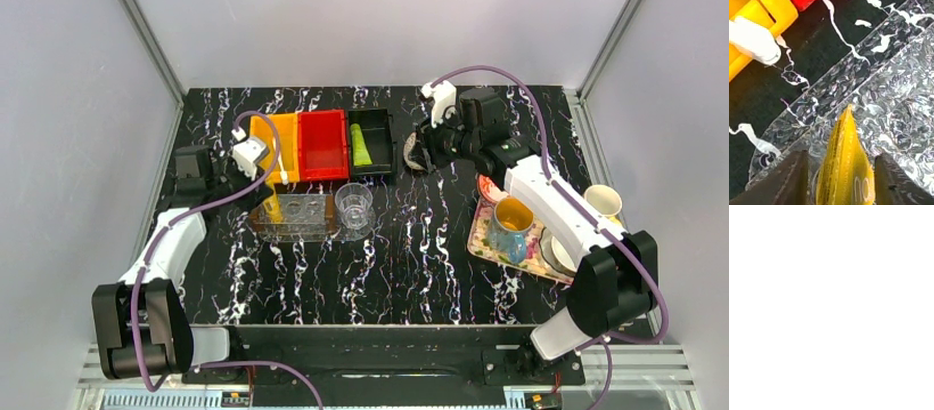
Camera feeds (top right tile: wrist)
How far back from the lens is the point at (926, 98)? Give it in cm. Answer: About 20 centimetres from the camera.
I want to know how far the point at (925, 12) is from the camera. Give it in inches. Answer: Roughly 11 inches from the viewpoint.
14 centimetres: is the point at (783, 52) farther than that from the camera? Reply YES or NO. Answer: YES
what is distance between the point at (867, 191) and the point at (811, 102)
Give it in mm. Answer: Roughly 134 millimetres.
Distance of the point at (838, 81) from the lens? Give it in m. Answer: Around 0.28 metres.
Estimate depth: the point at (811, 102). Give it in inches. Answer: Approximately 11 inches.
